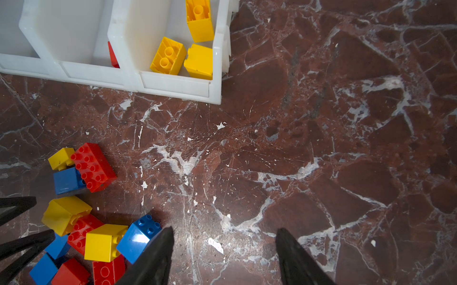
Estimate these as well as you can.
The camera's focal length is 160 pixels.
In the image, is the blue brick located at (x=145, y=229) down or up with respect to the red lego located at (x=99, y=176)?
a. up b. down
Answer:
b
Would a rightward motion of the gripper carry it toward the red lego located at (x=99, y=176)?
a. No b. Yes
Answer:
a
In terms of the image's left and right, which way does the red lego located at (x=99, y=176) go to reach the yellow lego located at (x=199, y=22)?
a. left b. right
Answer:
b
